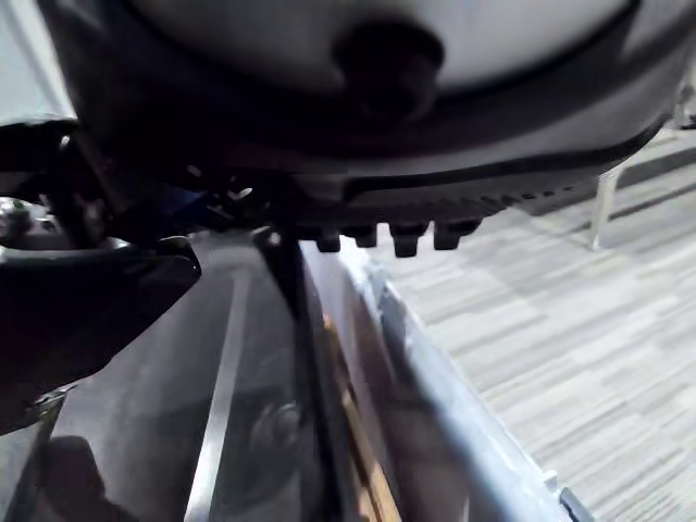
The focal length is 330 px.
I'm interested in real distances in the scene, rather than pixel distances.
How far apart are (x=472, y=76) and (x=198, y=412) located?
0.162 metres

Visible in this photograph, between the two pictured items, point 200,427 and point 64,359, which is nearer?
point 64,359

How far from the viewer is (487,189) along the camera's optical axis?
0.067 meters

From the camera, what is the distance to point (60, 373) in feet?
0.293

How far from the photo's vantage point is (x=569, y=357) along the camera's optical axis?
793 mm

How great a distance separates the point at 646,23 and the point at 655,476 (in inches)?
32.36

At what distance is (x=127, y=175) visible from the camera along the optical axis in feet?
0.217

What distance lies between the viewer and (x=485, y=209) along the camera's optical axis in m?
0.073

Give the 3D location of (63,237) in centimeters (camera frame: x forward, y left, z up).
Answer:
(8.1, 7.2, 0.7)

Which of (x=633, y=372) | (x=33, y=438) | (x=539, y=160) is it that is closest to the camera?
(x=539, y=160)

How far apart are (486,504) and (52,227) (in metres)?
0.137

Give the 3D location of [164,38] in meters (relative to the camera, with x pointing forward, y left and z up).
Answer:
(0.043, 0.025, 0.030)

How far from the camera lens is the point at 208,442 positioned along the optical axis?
0.455 ft

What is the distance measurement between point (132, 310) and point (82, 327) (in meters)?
0.014

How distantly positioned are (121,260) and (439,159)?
0.075 meters

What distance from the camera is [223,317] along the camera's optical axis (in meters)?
0.184

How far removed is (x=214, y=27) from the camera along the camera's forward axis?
4.2cm

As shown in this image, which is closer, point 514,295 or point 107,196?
point 107,196

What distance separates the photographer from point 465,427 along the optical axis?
0.357 feet

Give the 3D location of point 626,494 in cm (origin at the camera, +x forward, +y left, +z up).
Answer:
(55.4, -47.0, -39.3)

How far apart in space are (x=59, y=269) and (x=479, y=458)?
0.128 m

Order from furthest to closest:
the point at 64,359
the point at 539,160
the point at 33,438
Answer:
1. the point at 33,438
2. the point at 64,359
3. the point at 539,160

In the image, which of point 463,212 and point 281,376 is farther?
point 281,376
